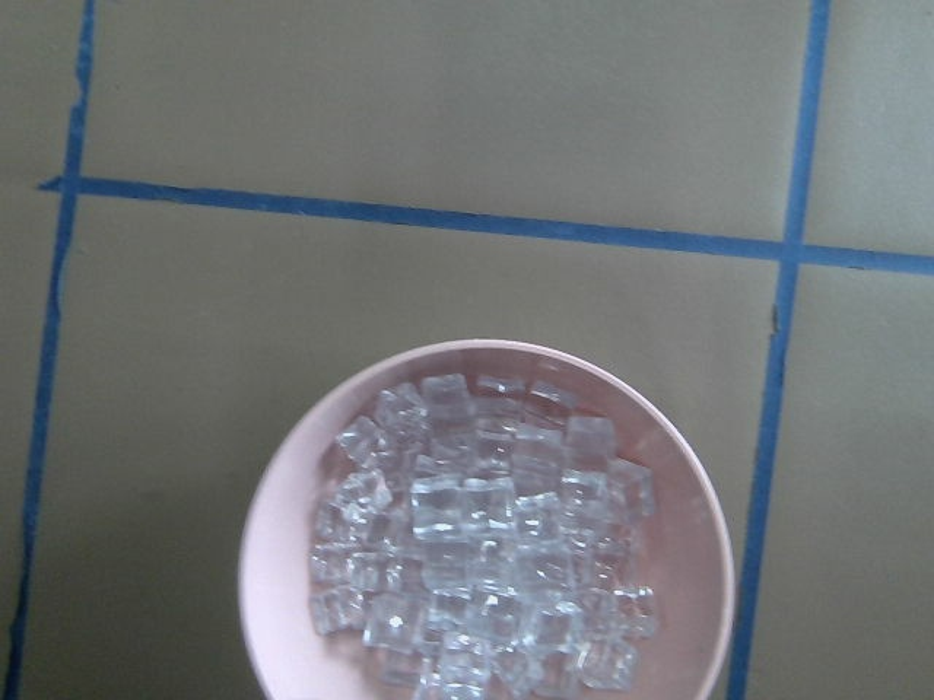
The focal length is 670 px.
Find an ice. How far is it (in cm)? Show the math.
Position in the image: (339, 605)
Edge pixels: (311, 613), (363, 605)
Size in the image = √((363 - 311)² + (613 - 605)²) = 53 px
True size ≈ 2.5 cm
Distance = focal length × true size / size in the image = 670 × 2.5 / 53 = 31.6 cm
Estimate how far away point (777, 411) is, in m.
0.363
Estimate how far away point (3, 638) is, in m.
0.390
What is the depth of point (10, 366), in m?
0.390
